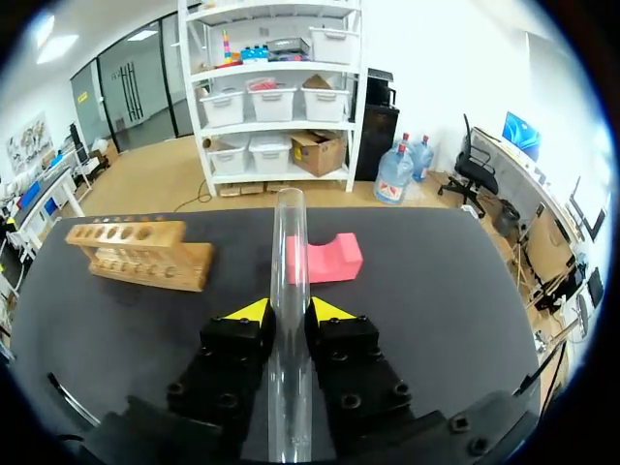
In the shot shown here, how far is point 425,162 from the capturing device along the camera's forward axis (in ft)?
5.376

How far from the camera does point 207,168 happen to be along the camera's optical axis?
1.447 m

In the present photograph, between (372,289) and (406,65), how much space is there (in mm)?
1996

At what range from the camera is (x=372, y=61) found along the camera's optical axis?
1.236 meters

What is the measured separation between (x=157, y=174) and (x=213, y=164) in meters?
1.149

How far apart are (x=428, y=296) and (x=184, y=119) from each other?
3678mm

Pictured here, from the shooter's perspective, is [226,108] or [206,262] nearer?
[206,262]

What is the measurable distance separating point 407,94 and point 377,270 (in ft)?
6.455

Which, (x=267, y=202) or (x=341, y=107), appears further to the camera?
(x=267, y=202)

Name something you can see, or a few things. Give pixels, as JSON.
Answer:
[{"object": "wooden tube rack", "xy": [140, 253]}, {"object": "clear glass test tube", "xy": [290, 238]}]

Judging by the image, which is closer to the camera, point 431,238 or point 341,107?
point 431,238

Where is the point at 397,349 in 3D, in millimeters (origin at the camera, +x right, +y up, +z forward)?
(108, -132, 170)

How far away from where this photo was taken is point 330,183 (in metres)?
1.729

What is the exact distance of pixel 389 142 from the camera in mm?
1480

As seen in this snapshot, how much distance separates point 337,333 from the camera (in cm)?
7.0

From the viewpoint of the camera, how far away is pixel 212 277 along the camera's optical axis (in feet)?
0.773

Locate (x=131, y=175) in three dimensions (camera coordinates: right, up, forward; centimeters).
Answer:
(-223.2, 67.3, 203.6)

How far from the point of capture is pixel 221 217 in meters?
0.313
